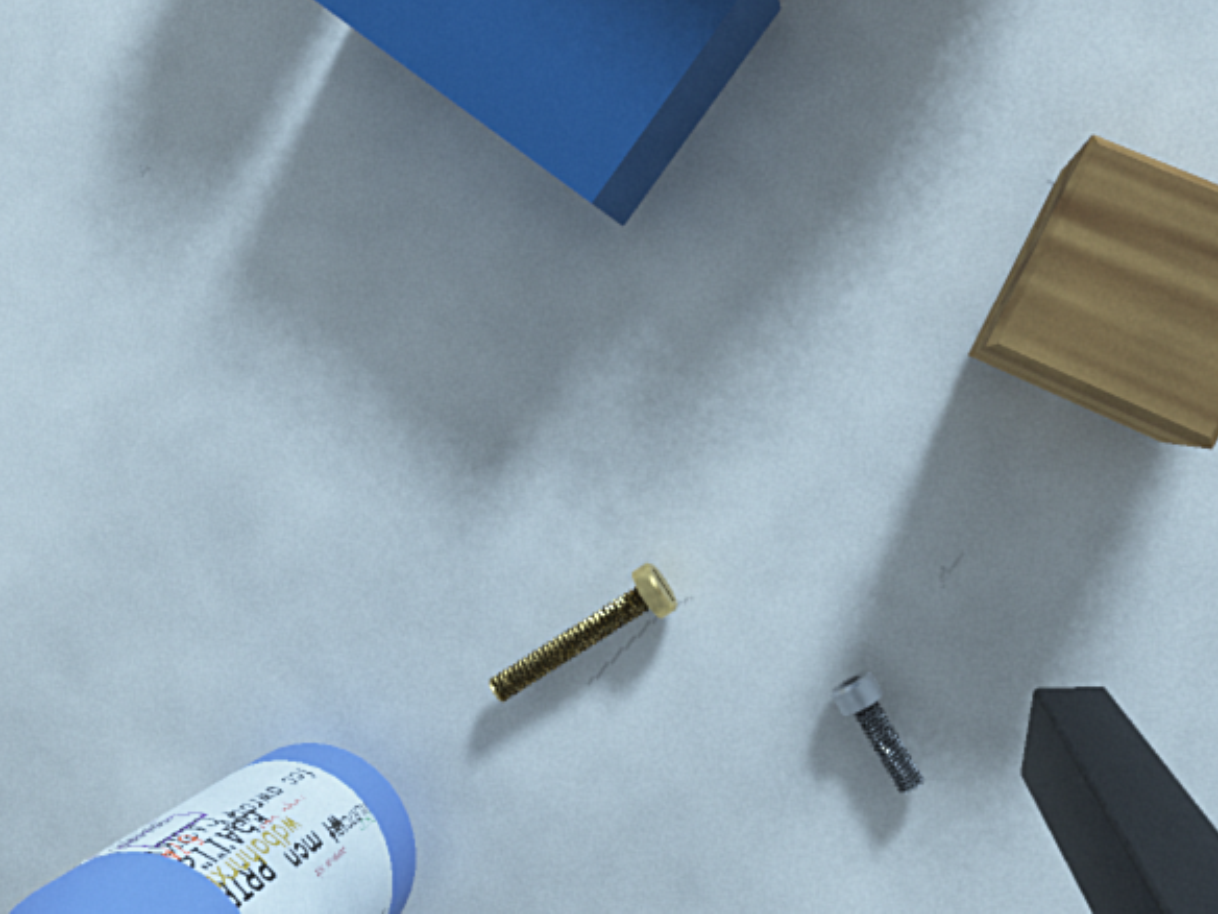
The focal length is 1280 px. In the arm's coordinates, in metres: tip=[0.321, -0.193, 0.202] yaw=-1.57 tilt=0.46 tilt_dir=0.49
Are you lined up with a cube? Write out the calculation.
Cube: pixel (1148, 293)
Going straight down, the gripper lands at: (678, 556)
Error right in the image ~ 0.084 m
Error up in the image ~ 0.049 m
Image right, in the arm's axes = (cos(yaw), sin(yaw)) = (cos(-1.57), sin(-1.57)) = (0.001, -1.000)
Image up, in the arm's axes = (-sin(yaw), cos(yaw)) = (1.000, 0.001)
Move = error right * image right + error up * image up = 0.084 * (0.001, -1.000) + 0.049 * (1.000, 0.001) = (0.049, -0.084) m
Goal = tip + move = (0.321, -0.193) + (0.049, -0.084) = (0.370, -0.277) m
Distance to move = sqrt(0.049**2 + (-0.084)**2) = 0.097 m
Lined up (within 0.02 m)? 0.097 >= 0.02, so no
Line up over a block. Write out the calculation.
Block: pixel (555, 26)
Going straight down, the gripper lands at: (678, 556)
Error right in the image ~ -0.016 m
Error up in the image ~ 0.104 m
Image right, in the arm's axes = (cos(yaw), sin(yaw)) = (cos(-1.57), sin(-1.57)) = (0.001, -1.000)
Image up, in the arm's axes = (-sin(yaw), cos(yaw)) = (1.000, 0.001)
Move = error right * image right + error up * image up = -0.016 * (0.001, -1.000) + 0.104 * (1.000, 0.001) = (0.104, 0.016) m
Goal = tip + move = (0.321, -0.193) + (0.104, 0.016) = (0.425, -0.177) m
Distance to move = sqrt(0.104**2 + 0.016**2) = 0.105 m
Lined up already (within 0.02 m)? 0.105 >= 0.02, so no
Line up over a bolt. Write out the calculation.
Bolt: pixel (589, 631)
Going straight down, the gripper lands at: (678, 556)
Error right in the image ~ -0.018 m
Error up in the image ~ -0.014 m
Image right, in the arm's axes = (cos(yaw), sin(yaw)) = (cos(-1.57), sin(-1.57)) = (0.001, -1.000)
Image up, in the arm's axes = (-sin(yaw), cos(yaw)) = (1.000, 0.001)
Move = error right * image right + error up * image up = -0.018 * (0.001, -1.000) + (-0.014) * (1.000, 0.001) = (-0.014, 0.018) m
Goal = tip + move = (0.321, -0.193) + (-0.014, 0.018) = (0.307, -0.175) m
Distance to move = sqrt((-0.014)**2 + 0.018**2) = 0.023 m
Lined up already (within 0.02 m)? 0.023 >= 0.02, so no
